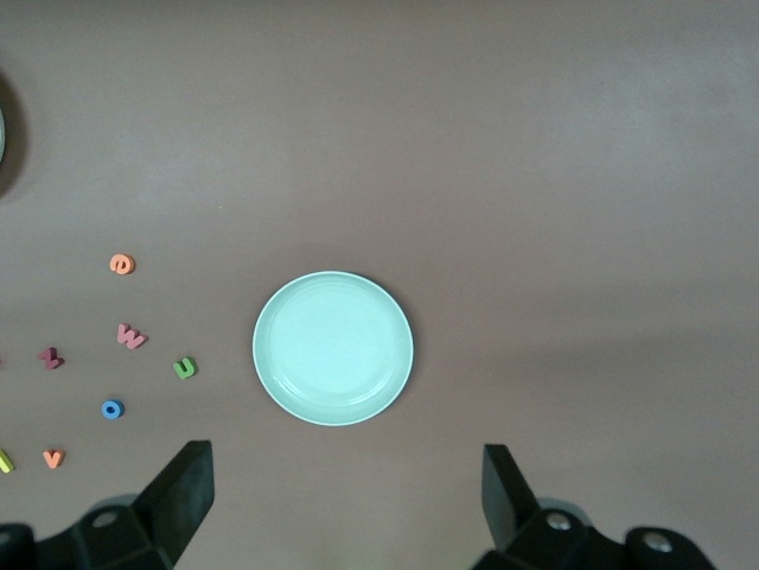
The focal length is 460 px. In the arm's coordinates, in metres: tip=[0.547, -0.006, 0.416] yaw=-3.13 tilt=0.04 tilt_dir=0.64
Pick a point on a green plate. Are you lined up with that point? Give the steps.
Green plate: pixel (333, 348)
Where the gripper would land: (381, 290)
Offset right in the image ≈ -0.063 m
Offset up in the image ≈ -0.078 m
Image right, in the arm's axes = (cos(yaw), sin(yaw)) = (cos(-3.13), sin(-3.13)) = (-1.000, -0.012)
Image up, in the arm's axes = (-sin(yaw), cos(yaw)) = (0.012, -1.000)
Move = offset right · image right + offset up · image up = -0.063 · (-1.000, -0.012) + (-0.078) · (0.012, -1.000) = (0.062, 0.079) m
Target = tip + move = (0.547, -0.006) + (0.062, 0.079) = (0.609, 0.073) m
Distance to move = √(0.062² + 0.079²) = 0.100 m
Lined up (within 0.02 m)? 0.100 ≥ 0.02, so no
